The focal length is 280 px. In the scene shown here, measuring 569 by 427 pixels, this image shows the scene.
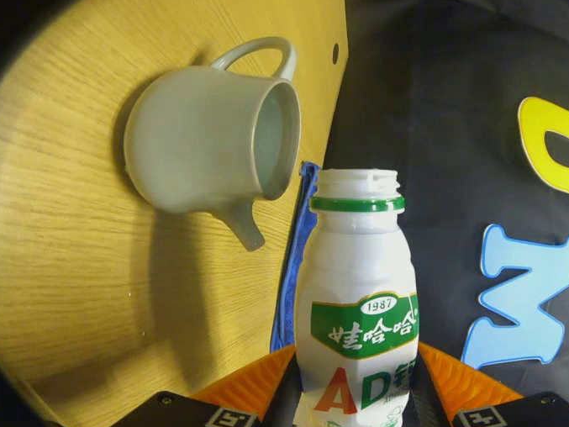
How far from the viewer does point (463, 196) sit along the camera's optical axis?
37.0 centimetres

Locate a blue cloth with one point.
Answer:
(294,260)

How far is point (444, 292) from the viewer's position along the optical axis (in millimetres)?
356

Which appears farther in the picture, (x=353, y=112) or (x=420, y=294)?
(x=353, y=112)

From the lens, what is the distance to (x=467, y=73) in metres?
0.39

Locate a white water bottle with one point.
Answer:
(358, 318)

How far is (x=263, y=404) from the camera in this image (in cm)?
7.5

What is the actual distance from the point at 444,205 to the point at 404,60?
379mm

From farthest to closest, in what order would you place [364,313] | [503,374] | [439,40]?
[439,40]
[503,374]
[364,313]

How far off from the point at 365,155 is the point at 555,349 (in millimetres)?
600

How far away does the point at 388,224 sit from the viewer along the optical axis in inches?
3.33

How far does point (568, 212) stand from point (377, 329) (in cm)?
54.1

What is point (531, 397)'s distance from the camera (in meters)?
0.04

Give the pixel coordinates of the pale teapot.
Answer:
(211,147)

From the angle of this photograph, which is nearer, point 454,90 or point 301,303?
point 301,303

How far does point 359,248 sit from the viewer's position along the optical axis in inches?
3.23

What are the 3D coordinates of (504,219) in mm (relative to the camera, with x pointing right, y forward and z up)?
(361, 336, -5)

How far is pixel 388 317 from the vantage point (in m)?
0.07

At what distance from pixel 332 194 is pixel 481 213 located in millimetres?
402

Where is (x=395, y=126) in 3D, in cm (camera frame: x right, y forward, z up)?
(19.2, 43.6, 18.5)
